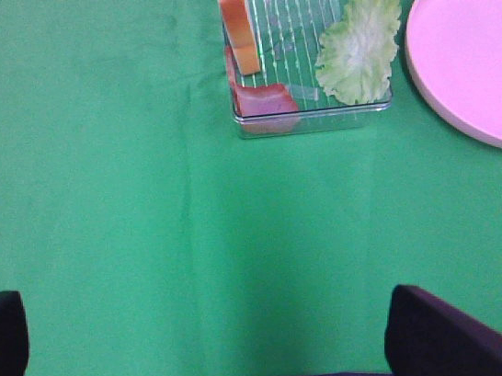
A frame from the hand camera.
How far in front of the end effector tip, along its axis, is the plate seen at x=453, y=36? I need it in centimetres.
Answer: 34.1 cm
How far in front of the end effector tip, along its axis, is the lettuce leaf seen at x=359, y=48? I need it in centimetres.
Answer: 34.4 cm
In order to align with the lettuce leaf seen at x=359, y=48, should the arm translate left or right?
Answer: right
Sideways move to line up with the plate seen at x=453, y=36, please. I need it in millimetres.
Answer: 232 mm to the right
